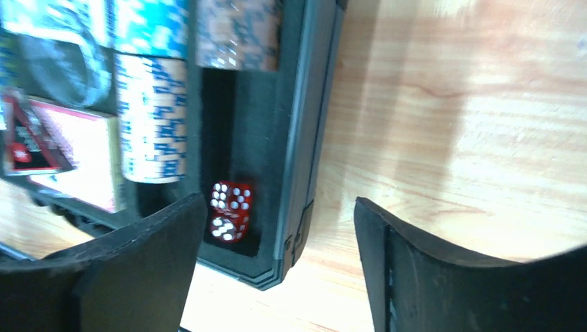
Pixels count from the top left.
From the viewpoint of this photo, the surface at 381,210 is 0.116 m away.
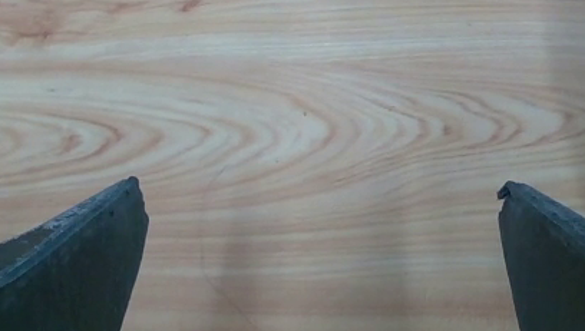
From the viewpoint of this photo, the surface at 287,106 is 0.246 m away.
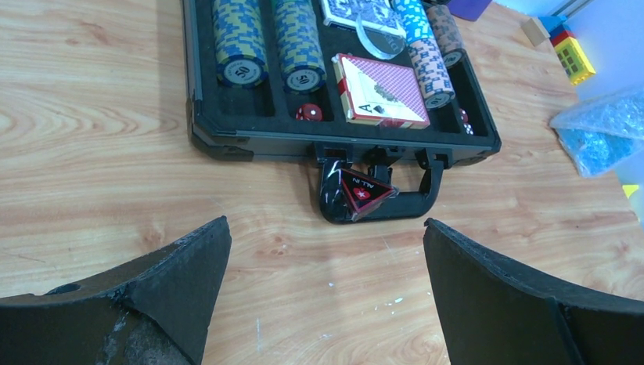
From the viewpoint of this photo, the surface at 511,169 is 0.467 m away.
